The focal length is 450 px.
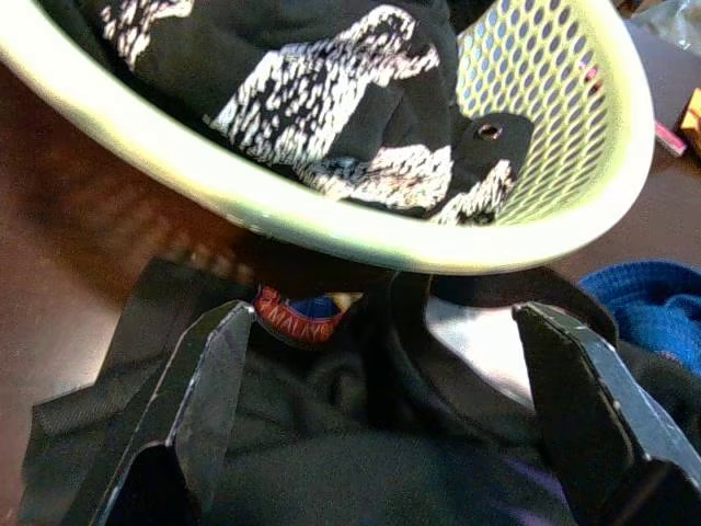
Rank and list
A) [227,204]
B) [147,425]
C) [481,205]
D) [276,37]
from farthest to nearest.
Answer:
[481,205] > [276,37] > [227,204] > [147,425]

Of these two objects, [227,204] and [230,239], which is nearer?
[227,204]

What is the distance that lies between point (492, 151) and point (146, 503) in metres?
0.23

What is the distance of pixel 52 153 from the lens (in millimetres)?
175

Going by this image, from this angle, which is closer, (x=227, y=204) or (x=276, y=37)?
(x=227, y=204)

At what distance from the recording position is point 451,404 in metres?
0.16

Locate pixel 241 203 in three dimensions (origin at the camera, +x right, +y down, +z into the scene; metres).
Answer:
(-0.028, -0.013, 0.104)

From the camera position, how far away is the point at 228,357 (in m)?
0.09

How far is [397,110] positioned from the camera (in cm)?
18.5

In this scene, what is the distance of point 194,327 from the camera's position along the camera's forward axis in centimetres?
8.8

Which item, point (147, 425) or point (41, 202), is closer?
point (147, 425)

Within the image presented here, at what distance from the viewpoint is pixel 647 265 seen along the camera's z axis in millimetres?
284

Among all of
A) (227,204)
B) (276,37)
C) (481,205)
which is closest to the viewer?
(227,204)

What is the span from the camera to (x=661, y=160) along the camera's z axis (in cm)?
39.8

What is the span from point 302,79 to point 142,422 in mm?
126

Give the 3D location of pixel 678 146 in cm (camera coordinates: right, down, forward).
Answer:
(30.1, -10.7, 41.5)

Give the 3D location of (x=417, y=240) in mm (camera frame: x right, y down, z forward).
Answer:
(16, -5, 123)

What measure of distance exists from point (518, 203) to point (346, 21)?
11.9 centimetres

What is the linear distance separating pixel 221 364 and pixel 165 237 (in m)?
0.12

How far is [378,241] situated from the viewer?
0.12 meters

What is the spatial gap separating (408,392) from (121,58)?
15.5 centimetres

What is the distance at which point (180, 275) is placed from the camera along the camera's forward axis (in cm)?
17.8

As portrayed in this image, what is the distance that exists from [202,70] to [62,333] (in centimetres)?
10.4
